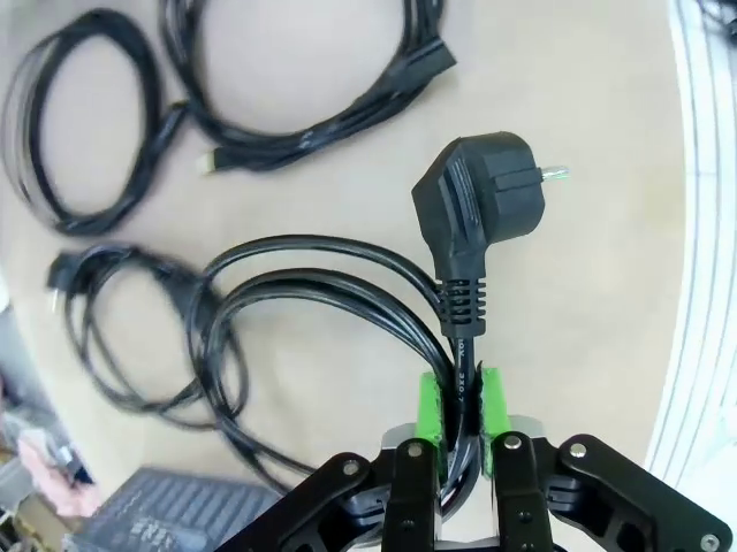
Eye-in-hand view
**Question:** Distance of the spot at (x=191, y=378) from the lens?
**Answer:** Roughly 30.7 cm.

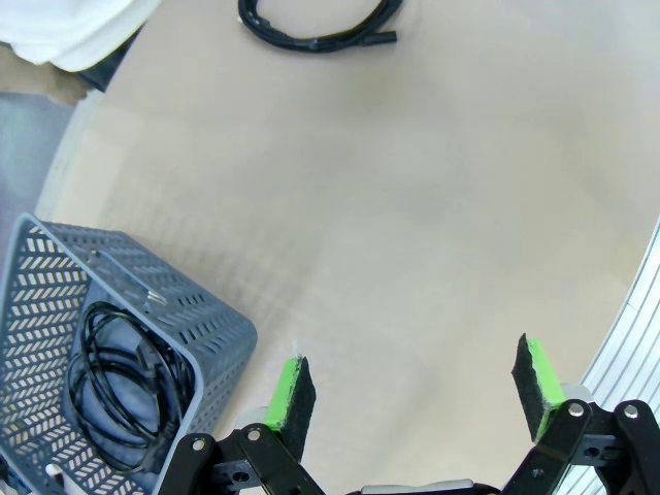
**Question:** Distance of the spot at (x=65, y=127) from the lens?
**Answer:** Roughly 149.4 cm.

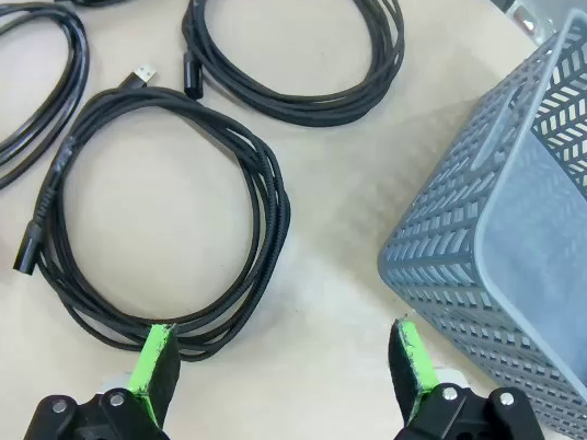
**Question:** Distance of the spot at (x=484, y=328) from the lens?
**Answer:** Roughly 18.5 cm.

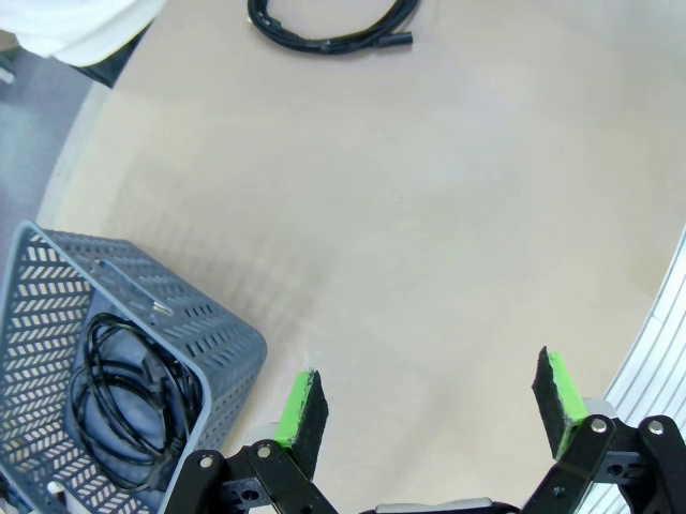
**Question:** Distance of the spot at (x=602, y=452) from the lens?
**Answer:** Roughly 7.2 cm.

